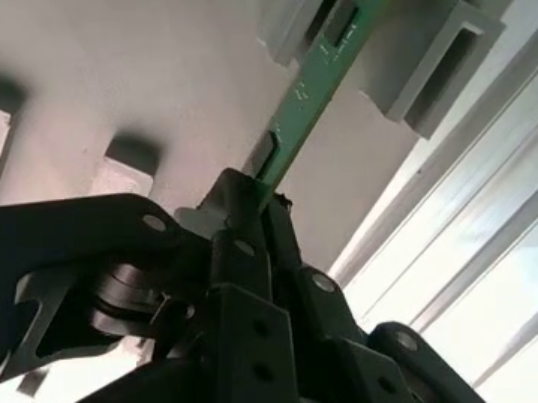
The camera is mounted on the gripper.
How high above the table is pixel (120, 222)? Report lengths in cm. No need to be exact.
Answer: about 9 cm
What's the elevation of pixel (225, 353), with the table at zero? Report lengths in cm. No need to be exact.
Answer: about 12 cm
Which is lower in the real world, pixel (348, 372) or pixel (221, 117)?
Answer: pixel (221, 117)
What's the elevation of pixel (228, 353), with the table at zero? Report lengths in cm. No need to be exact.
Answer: about 12 cm
